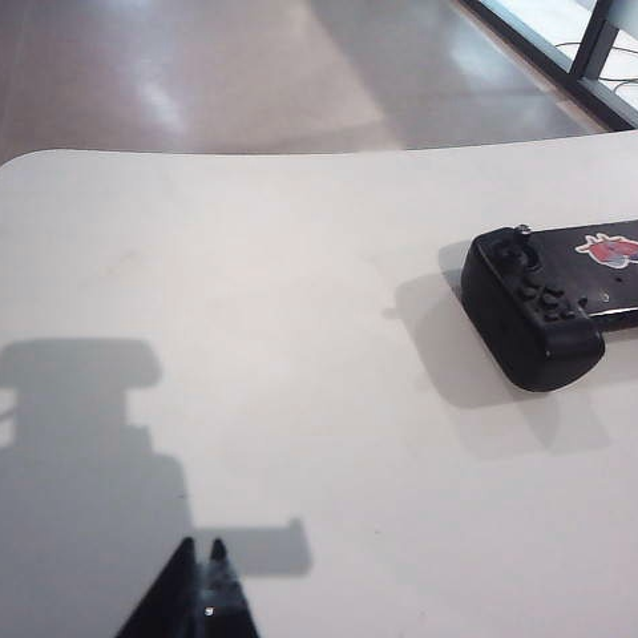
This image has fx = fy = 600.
lateral correction for the controller: Right.
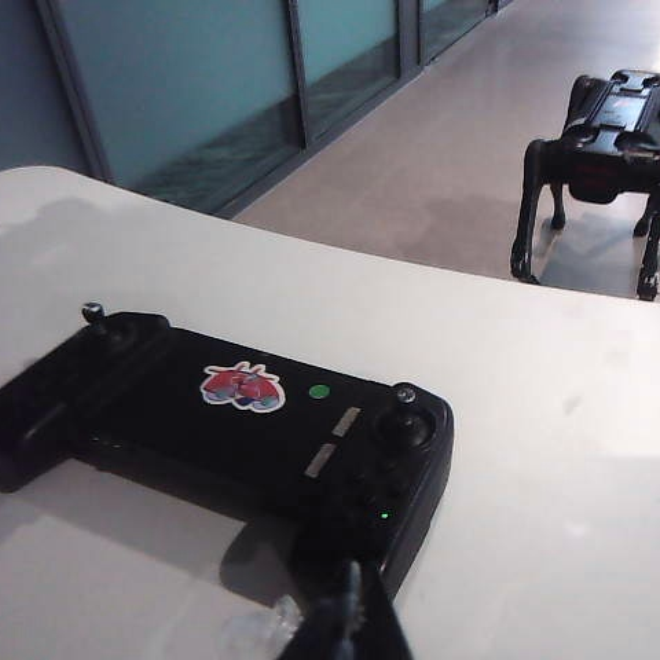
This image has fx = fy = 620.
lateral correction for the controller at column 343, row 454: Left.
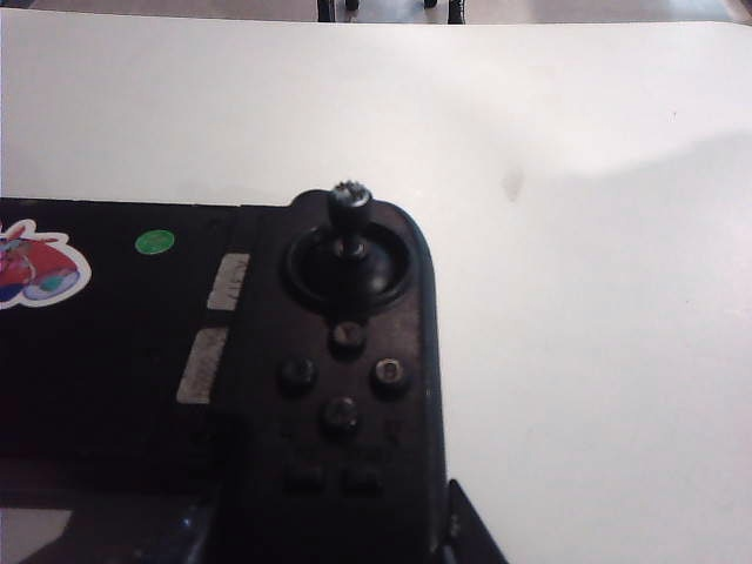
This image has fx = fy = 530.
lateral correction for the controller: Left.
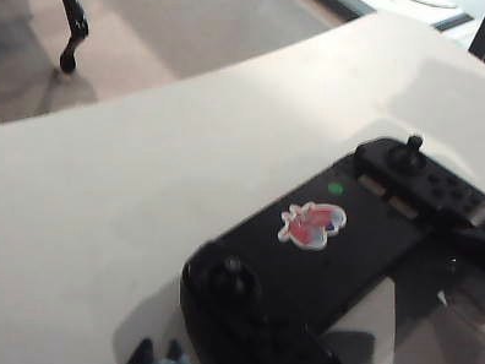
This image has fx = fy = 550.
lateral correction for the controller at column 267, row 287: Right.
